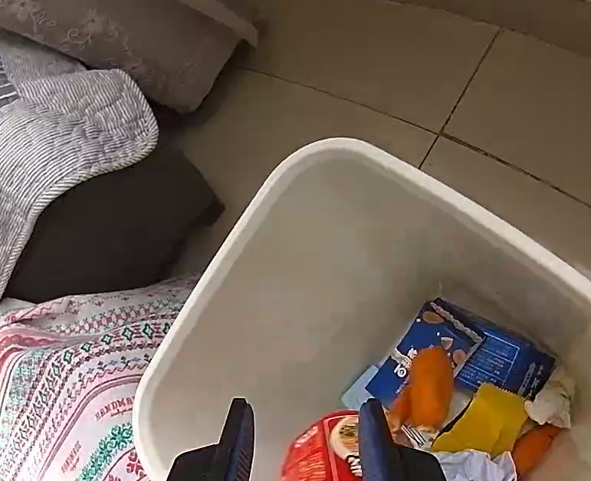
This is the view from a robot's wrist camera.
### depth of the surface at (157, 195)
Approx. 0.559 m.

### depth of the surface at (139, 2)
Approx. 0.534 m.

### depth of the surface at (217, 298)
Approx. 0.267 m.

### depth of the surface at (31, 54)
Approx. 0.478 m.

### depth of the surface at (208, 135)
Approx. 0.718 m.

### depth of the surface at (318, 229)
Approx. 0.286 m.

